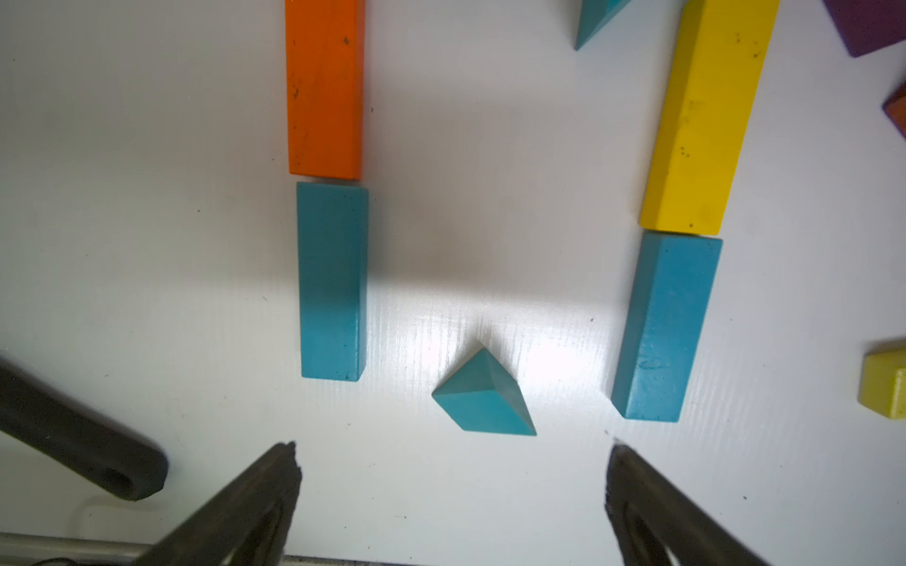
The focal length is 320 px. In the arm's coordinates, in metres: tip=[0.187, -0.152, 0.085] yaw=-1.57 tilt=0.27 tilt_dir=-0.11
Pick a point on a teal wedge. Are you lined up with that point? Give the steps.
Teal wedge: at (482, 397)
Going straight down, the gripper lands at: (447, 351)
Error right in the image ≈ 0.015 m
Error up in the image ≈ -0.007 m
Image right, in the arm's axes = (cos(yaw), sin(yaw)) = (cos(-1.57), sin(-1.57)) = (0.001, -1.000)
Image up, in the arm's axes = (-sin(yaw), cos(yaw)) = (1.000, 0.001)
Move = error right * image right + error up * image up = 0.015 * (0.001, -1.000) + (-0.007) * (1.000, 0.001) = (-0.007, -0.015) m
Target = tip + move = (0.187, -0.152) + (-0.007, -0.015) = (0.180, -0.167) m
Length of the move = sqrt((-0.007)^2 + (-0.015)^2) = 0.017 m
Lined up (within 0.02 m)? 0.017 < 0.02, so yes
